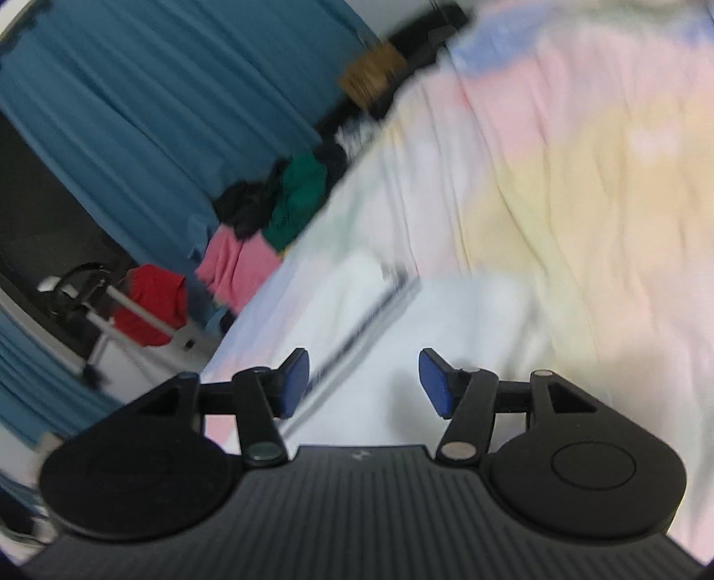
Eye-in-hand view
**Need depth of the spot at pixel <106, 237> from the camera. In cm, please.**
127.2cm

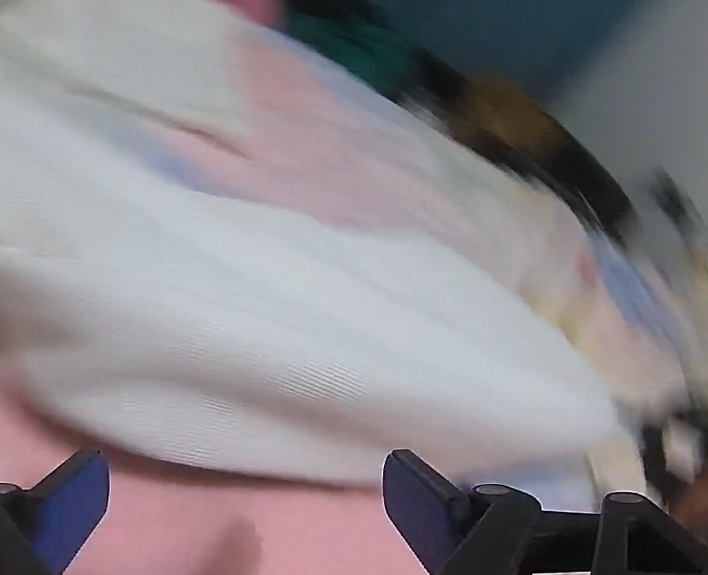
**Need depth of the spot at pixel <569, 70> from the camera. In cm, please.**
210.5cm

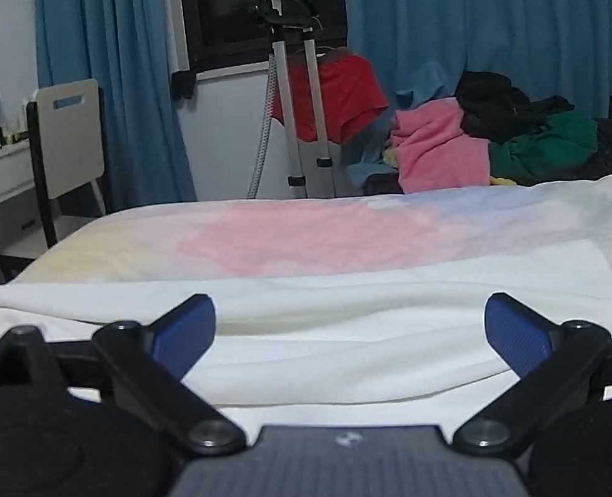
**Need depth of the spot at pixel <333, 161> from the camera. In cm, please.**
157.3cm

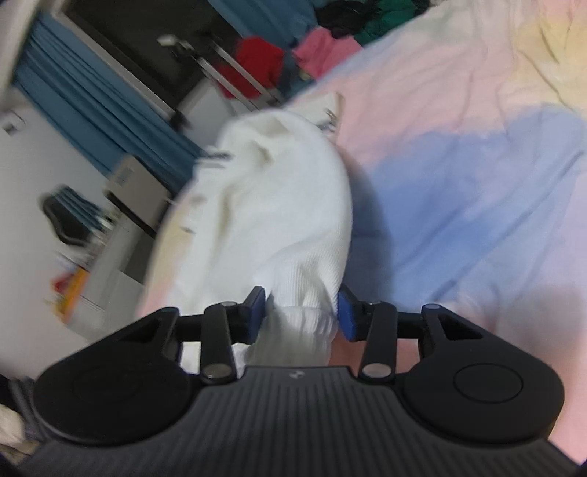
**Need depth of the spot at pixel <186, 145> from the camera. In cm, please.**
171.2cm

